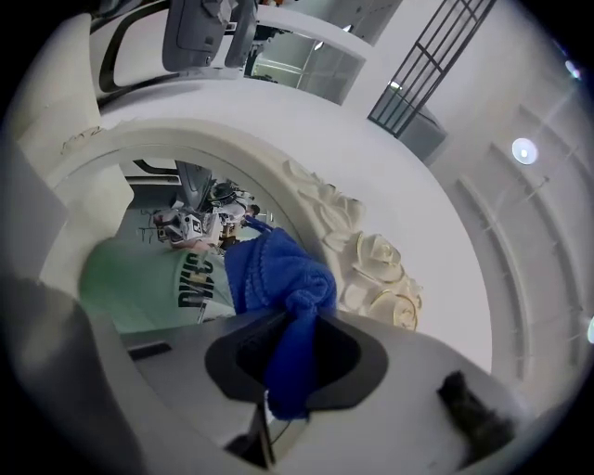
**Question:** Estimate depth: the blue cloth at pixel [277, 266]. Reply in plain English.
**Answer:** 0.110 m from the camera.

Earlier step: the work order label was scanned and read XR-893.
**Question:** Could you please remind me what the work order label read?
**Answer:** The work order label read XR-893.

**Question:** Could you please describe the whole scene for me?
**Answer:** A dark-jawed gripper holds a bunched blue cloth against a mirror set in a cream frame decorated with carved roses. The mirror reflects the cloth, something pale green with dark lettering, and some cluttered equipment. Around it are white surfaces, a dark barred frame and a bright ceiling light.

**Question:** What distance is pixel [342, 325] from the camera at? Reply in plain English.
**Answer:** That's 0.074 m.

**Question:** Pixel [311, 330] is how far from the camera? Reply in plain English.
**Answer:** Depth: 0.087 m.

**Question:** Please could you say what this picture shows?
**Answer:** It shows a fisheye view of a gripper holding a blue cloth at a mirror with a cream, rose-decorated frame.

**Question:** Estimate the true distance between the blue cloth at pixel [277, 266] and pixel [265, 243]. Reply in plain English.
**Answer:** Just about 0.022 m.

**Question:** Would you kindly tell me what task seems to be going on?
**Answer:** The gripper seems to be wiping a mirror with a cloth.

